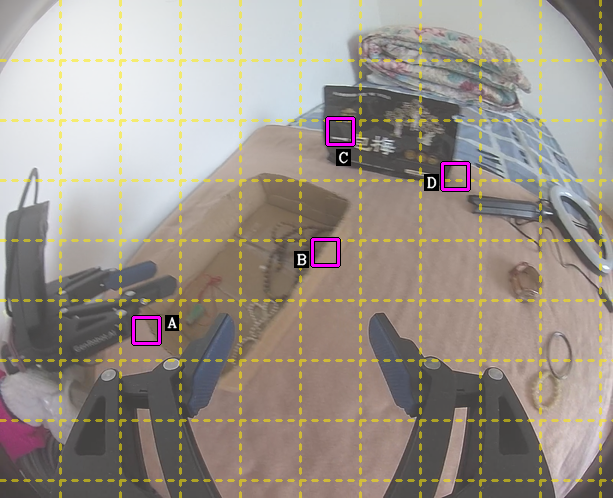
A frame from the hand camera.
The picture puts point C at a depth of 36.8 centimeters.
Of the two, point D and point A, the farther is point D.
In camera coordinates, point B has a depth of 24.4 centimeters.
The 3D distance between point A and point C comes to 45.4 centimeters.
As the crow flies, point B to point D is 32.4 centimeters.
